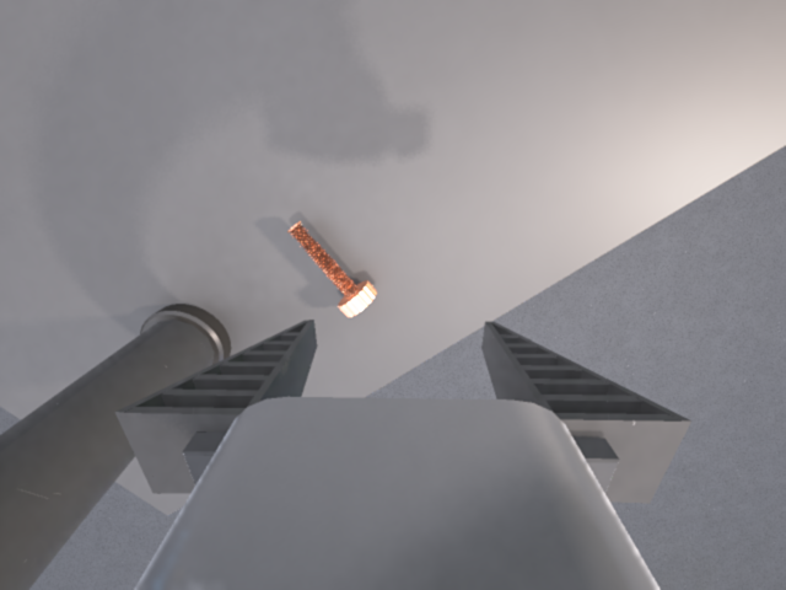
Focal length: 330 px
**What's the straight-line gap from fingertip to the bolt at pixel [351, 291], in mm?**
198

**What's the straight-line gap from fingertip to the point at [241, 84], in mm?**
269

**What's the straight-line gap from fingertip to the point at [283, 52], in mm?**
263

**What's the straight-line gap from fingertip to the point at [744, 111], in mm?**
350

